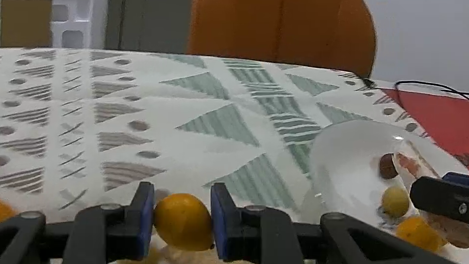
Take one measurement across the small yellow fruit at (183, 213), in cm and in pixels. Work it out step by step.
Actual span ≈ 2.1 cm
Endpoints: (183, 193), (183, 249)
Span in the image = 249 − 193 = 56 px
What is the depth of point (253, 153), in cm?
32.9
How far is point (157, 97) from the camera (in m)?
0.388
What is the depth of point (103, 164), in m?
0.281
